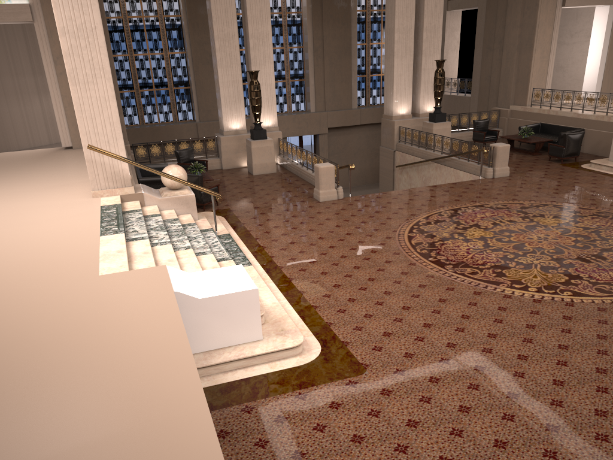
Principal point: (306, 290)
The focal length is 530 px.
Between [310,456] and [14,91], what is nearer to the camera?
[310,456]

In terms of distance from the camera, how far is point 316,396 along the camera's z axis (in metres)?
5.42

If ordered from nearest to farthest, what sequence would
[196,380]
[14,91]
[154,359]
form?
[196,380]
[154,359]
[14,91]

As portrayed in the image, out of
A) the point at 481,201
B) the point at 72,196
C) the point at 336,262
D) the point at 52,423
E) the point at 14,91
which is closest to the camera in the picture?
the point at 52,423

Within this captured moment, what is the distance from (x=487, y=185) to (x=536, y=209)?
7.20 ft

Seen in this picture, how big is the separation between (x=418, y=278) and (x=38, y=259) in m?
5.30

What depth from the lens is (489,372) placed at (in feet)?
18.6

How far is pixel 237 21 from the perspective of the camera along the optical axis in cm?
2183

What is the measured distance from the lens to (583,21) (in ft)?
72.8

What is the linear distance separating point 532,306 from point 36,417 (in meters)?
5.97

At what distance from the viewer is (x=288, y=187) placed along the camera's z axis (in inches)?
542

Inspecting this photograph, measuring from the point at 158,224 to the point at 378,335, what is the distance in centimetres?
440

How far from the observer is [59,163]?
42.8ft

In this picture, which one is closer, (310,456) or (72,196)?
(310,456)

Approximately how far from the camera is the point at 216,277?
6332 mm

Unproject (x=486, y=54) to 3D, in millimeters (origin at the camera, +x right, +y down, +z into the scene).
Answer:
(6854, -9002, 20096)

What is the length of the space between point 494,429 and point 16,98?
2192cm

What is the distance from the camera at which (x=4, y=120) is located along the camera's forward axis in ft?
67.1

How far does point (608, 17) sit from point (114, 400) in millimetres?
22454

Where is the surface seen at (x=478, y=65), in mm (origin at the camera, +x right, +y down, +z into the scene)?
(6743, -8810, 20663)

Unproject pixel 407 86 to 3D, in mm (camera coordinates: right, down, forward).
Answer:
(3364, -6801, 17589)

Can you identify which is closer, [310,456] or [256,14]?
[310,456]

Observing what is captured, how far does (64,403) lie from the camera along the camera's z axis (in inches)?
152
